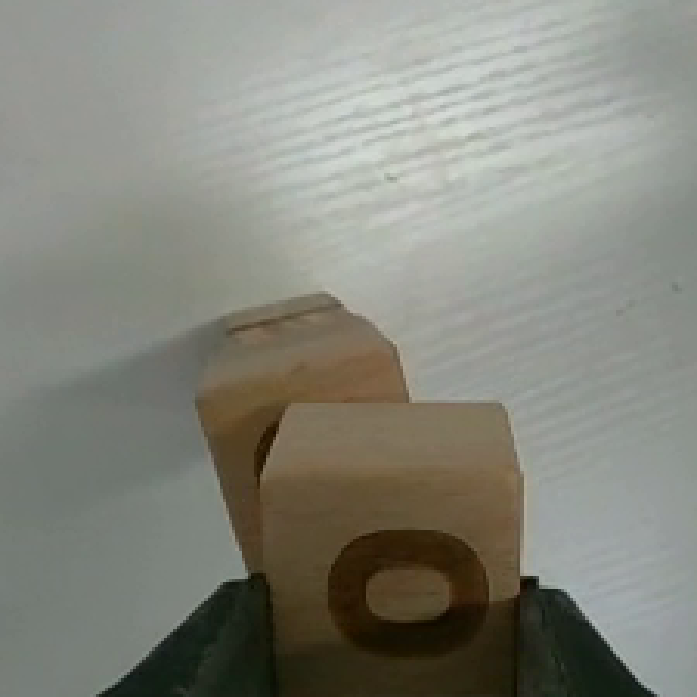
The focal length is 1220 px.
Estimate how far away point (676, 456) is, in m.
0.37
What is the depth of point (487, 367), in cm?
35.9
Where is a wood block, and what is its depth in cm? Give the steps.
Position in the image: (388, 500)
Opposite edges: (264, 552), (518, 552)
Size in pixels = 518 − 264 = 254 px
Real size ≈ 2.9 cm
Depth = focal length × real size ÷ size in pixels = 1220 × 2.9 ÷ 254 = 13.9 cm
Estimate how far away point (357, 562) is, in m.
0.14
